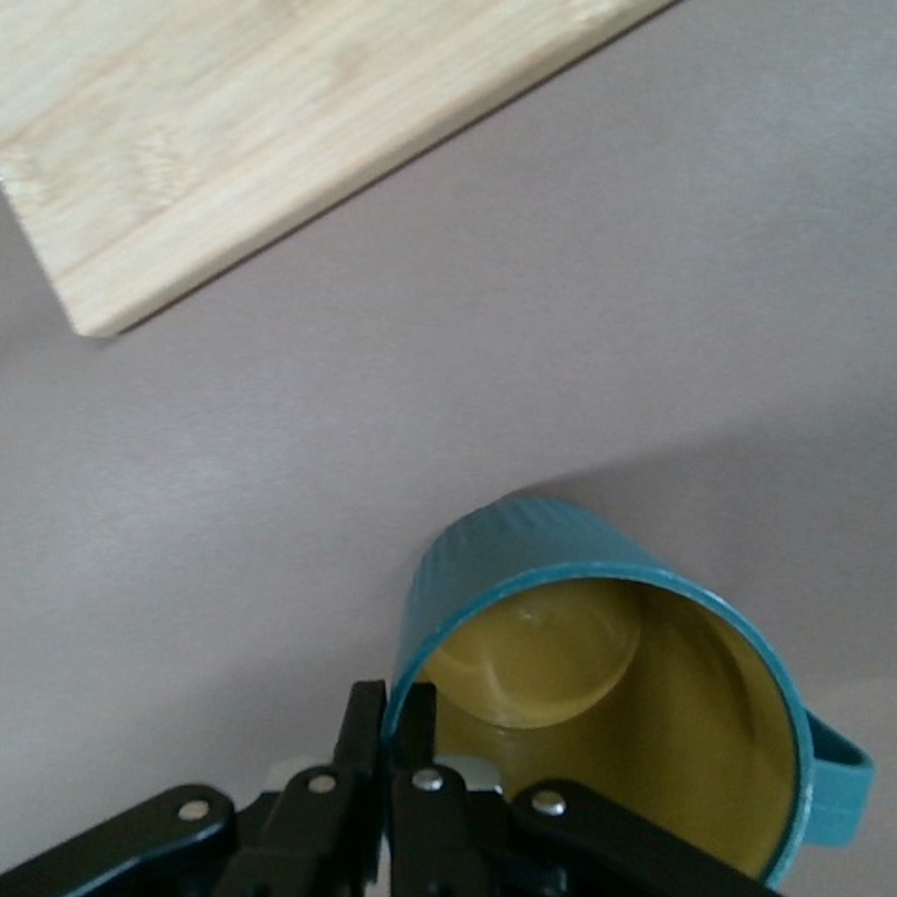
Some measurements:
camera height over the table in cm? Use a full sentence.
The camera is 22.5 cm above the table.
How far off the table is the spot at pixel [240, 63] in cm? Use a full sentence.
Measured up from the table, the spot at pixel [240, 63] is at 1.5 cm.
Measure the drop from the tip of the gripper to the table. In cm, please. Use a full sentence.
The fingertips are 7.9 cm off the table.
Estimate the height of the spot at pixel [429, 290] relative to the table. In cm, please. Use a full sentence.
Relative to the table, the height of the spot at pixel [429, 290] is 0.0 cm.
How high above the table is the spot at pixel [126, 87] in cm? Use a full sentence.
Relative to the table, the height of the spot at pixel [126, 87] is 1.5 cm.
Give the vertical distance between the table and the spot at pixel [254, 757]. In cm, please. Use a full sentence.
Measured up from the table, the spot at pixel [254, 757] is at 0.0 cm.
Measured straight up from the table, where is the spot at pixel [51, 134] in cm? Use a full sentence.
Measured up from the table, the spot at pixel [51, 134] is at 1.5 cm.
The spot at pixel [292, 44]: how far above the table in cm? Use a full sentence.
Relative to the table, the height of the spot at pixel [292, 44] is 1.5 cm.
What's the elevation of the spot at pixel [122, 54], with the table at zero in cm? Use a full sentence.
The spot at pixel [122, 54] is 1.6 cm above the table.
